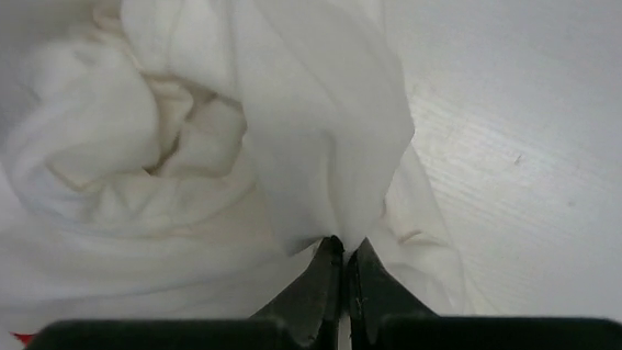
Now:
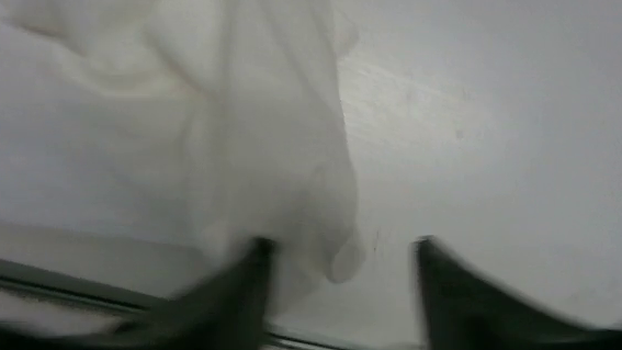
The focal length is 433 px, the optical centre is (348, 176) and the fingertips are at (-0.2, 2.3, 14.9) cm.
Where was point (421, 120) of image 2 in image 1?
[530, 186]
